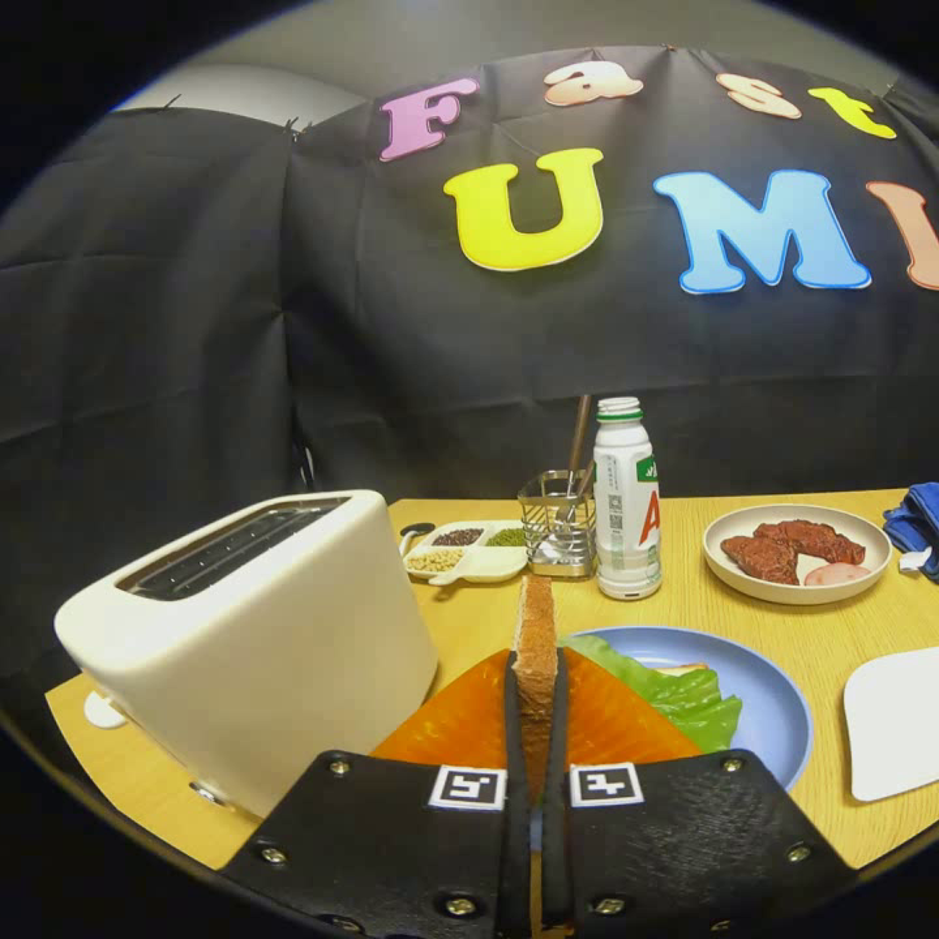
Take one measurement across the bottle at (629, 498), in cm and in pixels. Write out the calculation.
Actual size ≈ 5.6 cm
Edge pixels: (595, 500), (658, 497)
Apparent size = √((658 - 595)² + (500 - 497)²) = 63 px
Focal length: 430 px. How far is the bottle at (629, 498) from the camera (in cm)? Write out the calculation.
Distance = focal length × actual size / apparent size = 430 × 5.6 / 63 = 38.2 cm
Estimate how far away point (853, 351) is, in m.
0.547
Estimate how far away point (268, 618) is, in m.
0.137
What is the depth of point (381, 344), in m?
0.766
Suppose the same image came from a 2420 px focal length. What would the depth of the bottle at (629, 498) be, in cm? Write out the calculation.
Distance = focal length × actual size / apparent size = 2420 × 5.6 / 63 = 215.1 cm
